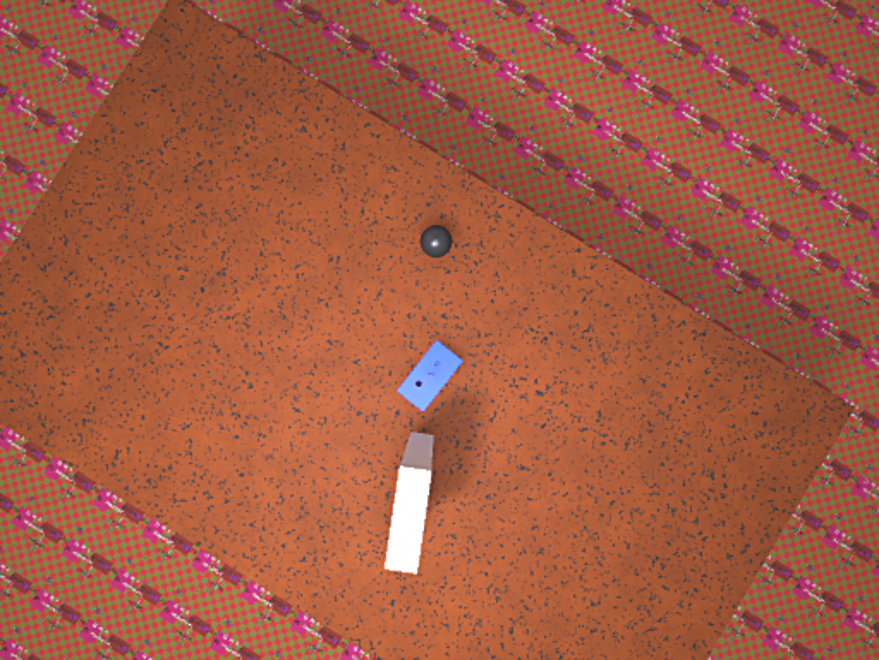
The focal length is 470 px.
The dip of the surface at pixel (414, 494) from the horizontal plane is 0°.
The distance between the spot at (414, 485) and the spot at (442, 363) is 20 centimetres.
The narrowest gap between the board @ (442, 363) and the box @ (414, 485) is 3 centimetres.
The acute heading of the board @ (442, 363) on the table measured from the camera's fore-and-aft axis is 39°.
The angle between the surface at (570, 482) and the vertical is 90°.
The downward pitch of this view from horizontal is 89°.
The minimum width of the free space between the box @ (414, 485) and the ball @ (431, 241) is 24 centimetres.
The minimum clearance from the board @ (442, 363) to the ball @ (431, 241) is 11 centimetres.
